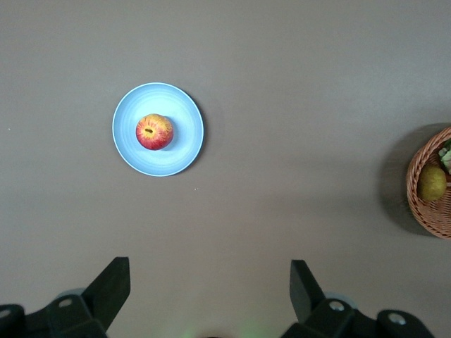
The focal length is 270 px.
Homework: in the wrist camera image, how far above or below the gripper axis is the apple?
[A] up by 12 centimetres
[B] down by 12 centimetres

[A] up by 12 centimetres

So how far away from us is the apple in this picture?
[A] 93 centimetres
[B] 54 centimetres

[B] 54 centimetres

For the next grasp on the apple, shift left or shift right?
[A] left
[B] right

[A] left

